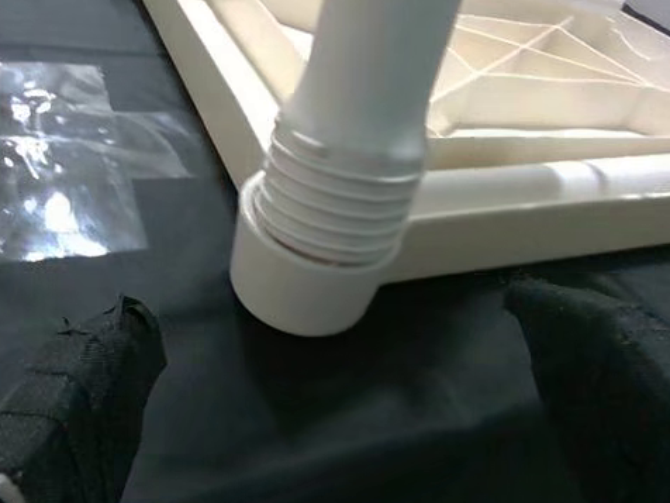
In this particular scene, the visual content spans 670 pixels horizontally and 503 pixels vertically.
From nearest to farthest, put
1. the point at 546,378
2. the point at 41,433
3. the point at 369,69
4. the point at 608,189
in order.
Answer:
the point at 41,433, the point at 546,378, the point at 369,69, the point at 608,189

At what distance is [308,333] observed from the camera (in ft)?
0.60

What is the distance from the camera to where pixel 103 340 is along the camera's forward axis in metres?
0.08

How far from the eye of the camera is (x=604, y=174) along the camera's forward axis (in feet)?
0.84

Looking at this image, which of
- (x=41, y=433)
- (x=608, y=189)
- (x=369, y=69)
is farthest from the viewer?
(x=608, y=189)

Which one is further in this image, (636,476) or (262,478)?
(262,478)

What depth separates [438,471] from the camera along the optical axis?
182 millimetres

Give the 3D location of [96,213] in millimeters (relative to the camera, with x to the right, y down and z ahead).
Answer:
(-88, -14, 207)

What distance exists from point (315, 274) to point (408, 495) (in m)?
0.08

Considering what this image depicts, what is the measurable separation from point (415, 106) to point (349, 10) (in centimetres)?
3.1

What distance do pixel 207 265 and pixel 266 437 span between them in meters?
0.07

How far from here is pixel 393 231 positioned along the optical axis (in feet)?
0.55

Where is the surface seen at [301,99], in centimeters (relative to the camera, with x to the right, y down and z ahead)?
(-0.9, -4.1, 15.6)

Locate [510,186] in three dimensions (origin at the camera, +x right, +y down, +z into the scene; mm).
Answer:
(67, -25, 225)

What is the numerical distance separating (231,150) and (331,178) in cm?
9.5

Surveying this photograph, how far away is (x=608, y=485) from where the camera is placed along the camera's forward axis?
0.08 m

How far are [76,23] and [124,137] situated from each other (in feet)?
0.41

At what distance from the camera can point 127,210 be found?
214mm

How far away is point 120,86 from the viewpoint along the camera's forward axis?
0.28m

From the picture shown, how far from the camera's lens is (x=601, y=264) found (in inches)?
10.75

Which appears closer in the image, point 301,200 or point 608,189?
point 301,200

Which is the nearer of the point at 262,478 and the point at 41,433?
the point at 41,433

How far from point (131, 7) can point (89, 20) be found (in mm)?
38
